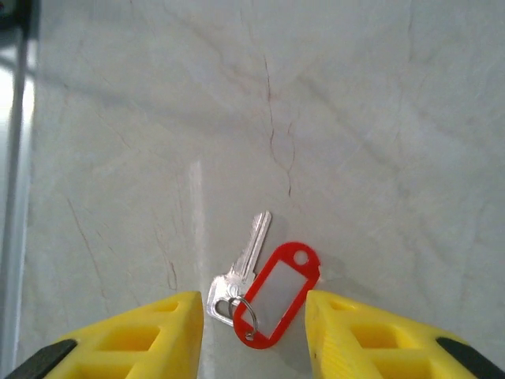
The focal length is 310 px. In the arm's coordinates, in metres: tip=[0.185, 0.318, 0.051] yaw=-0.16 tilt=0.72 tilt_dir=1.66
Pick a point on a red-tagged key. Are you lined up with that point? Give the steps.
Red-tagged key: at (274, 298)
Where the gripper would land if lowered straight down: (274, 294)
Offset right in the image: about 0.000 m
Offset up in the image: about -0.001 m
Image right, in the arm's axes = (cos(yaw), sin(yaw)) = (cos(-0.16), sin(-0.16)) = (0.987, -0.159)
Image up, in the arm's axes = (-sin(yaw), cos(yaw)) = (0.159, 0.987)
Move = offset right * image right + offset up * image up = 0.000 * (0.987, -0.159) + (-0.001) * (0.159, 0.987) = (0.000, -0.001) m
Goal = tip + move = (0.185, 0.318) + (0.000, -0.001) = (0.185, 0.317) m
Length of the move = sqrt(0.000^2 + (-0.001)^2) = 0.001 m
Lined up (within 0.02 m)? 0.001 < 0.02, so yes
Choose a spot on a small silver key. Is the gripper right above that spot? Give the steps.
Small silver key: at (226, 286)
Where the gripper would land if lowered straight down: (274, 294)
Offset right in the image: about -0.022 m
Offset up in the image: about 0.004 m
Image right, in the arm's axes = (cos(yaw), sin(yaw)) = (cos(-0.16), sin(-0.16)) = (0.987, -0.159)
Image up, in the arm's axes = (-sin(yaw), cos(yaw)) = (0.159, 0.987)
Move = offset right * image right + offset up * image up = -0.022 * (0.987, -0.159) + 0.004 * (0.159, 0.987) = (-0.021, 0.007) m
Goal = tip + move = (0.185, 0.318) + (-0.021, 0.007) = (0.164, 0.325) m
Length of the move = sqrt((-0.021)^2 + 0.007^2) = 0.022 m
Lined up (within 0.02 m)? 0.022 >= 0.02, so no
